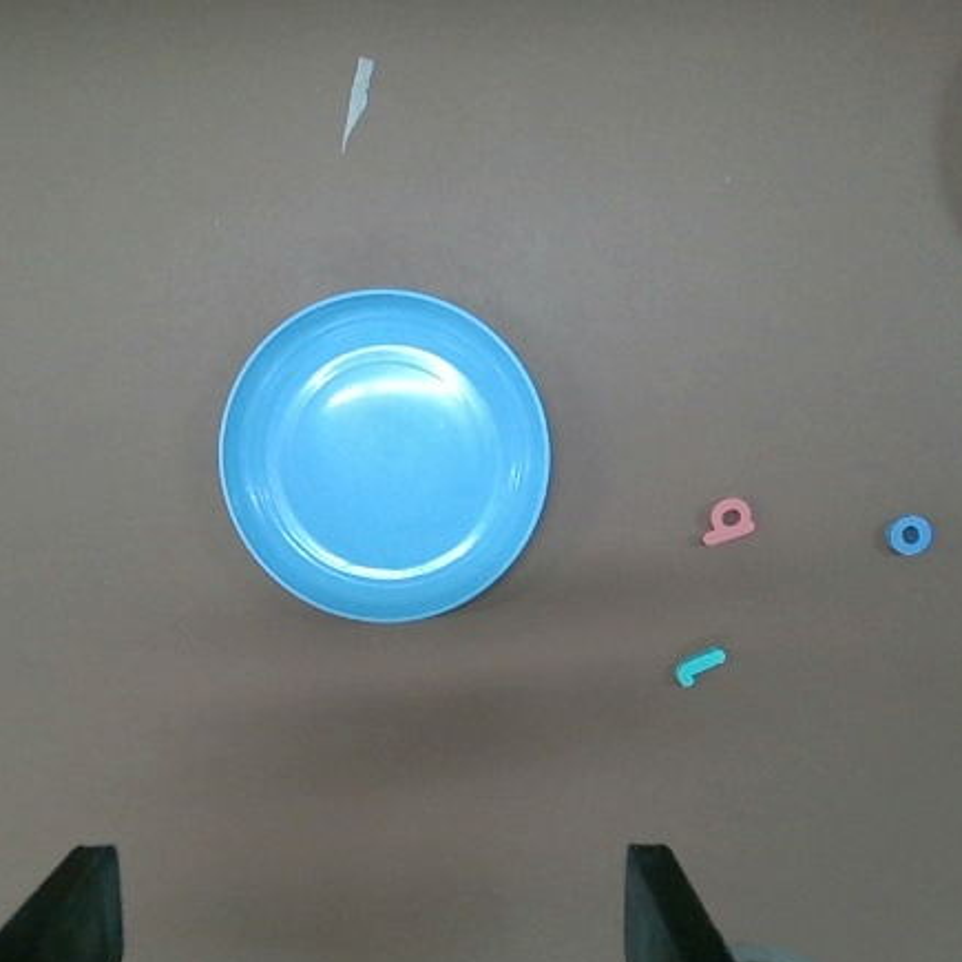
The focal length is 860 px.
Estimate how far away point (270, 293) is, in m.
0.523
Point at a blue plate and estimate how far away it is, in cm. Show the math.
Pixel: (388, 454)
Edge pixels: (217, 456), (551, 456)
Size in pixels = 551 - 217 = 334 px
Actual size ≈ 20.0 cm
Depth = focal length * actual size / size in pixels = 860 * 20.0 / 334 = 51.5 cm
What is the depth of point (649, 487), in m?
0.532
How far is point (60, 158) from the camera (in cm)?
51.6
